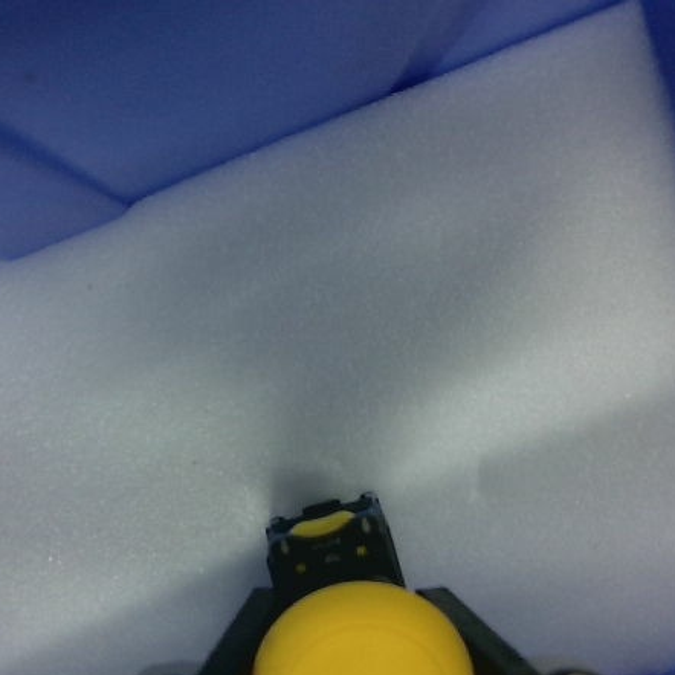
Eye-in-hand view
Query: In the gripper frame, what is the left/right and up/down move toward the white foam at (451,304)? Use a full sentence.
Result: The lateral and vertical move bringing the gripper in line with the white foam at (451,304) is 0.029 m right and 0.071 m up.
Query: The gripper tips — how far from the yellow button at (362,657)? Use a full sentence.
Result: From the fingertips, the distance to the yellow button at (362,657) comes to 0.039 m.
Query: What is the remaining forward travel for the fingers to reach the white foam at (451,304)? Use a full sentence.
Result: To be level with the white foam at (451,304), the gripper must still advance 0.036 m.
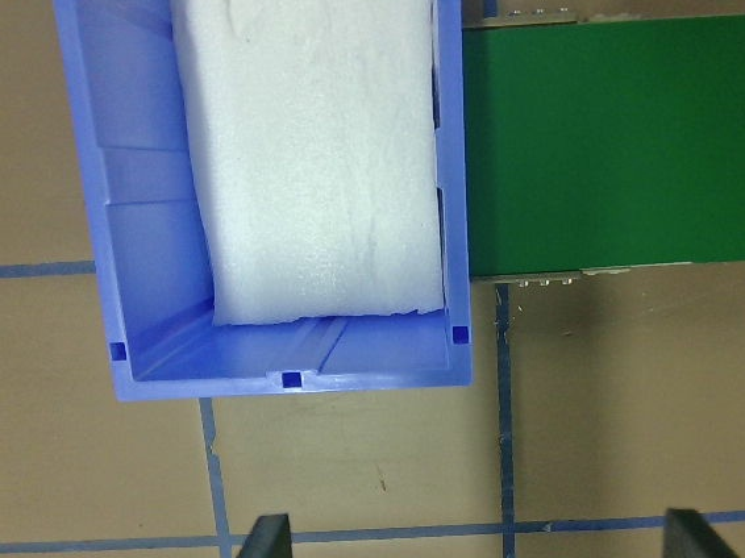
Query: In the gripper frame, what is the left/right and up/down move toward the white foam at (308,100)? Use a full sentence.
Result: The lateral and vertical move bringing the gripper in line with the white foam at (308,100) is 0.092 m left and 0.167 m up.
Query: What is the remaining forward travel for the fingers to reach the white foam at (308,100)? Use a full sentence.
Result: To be level with the white foam at (308,100), the gripper must still advance 0.269 m.
